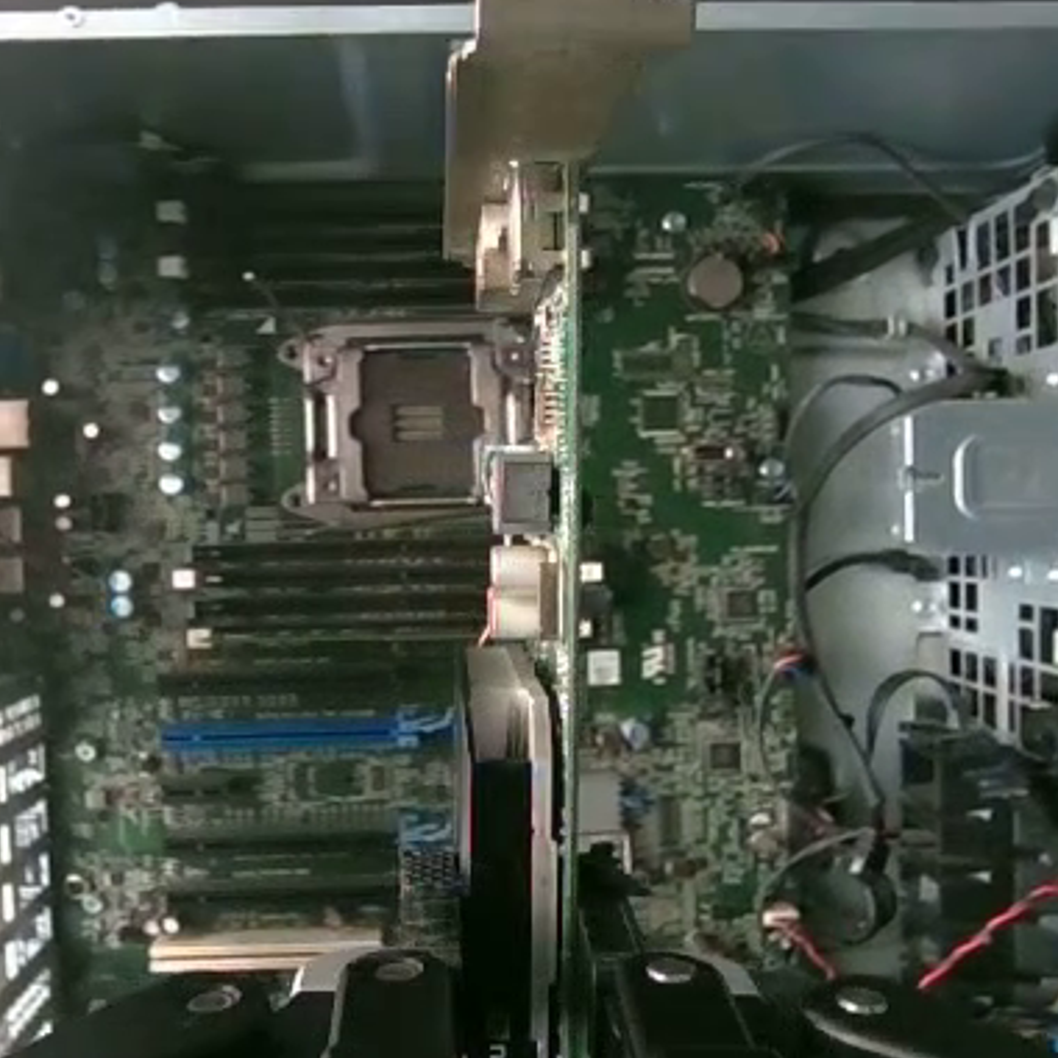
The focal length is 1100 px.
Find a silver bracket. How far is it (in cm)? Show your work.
Location: (1003, 477)
Endpoints: (1039, 402), (1039, 552)
Apparent span = 552 - 402 = 150 px
Real span ≈ 4.7 cm
Distance from the camera = focal length × real span / apparent span = 1100 × 4.7 / 150 = 34.5 cm
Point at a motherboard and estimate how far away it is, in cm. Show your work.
Location: (279, 483)
Endpoints: (24, 593), (782, 542)
Apparent span = √((782 - 24)² + (593 - 542)²) = 760 px
Real span ≈ 28.8 cm
Distance from the camera = focal length × real span / apparent span = 1100 × 28.8 / 760 = 41.7 cm
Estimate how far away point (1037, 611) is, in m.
0.36
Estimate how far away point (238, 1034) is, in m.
0.09
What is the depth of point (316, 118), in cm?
35.6
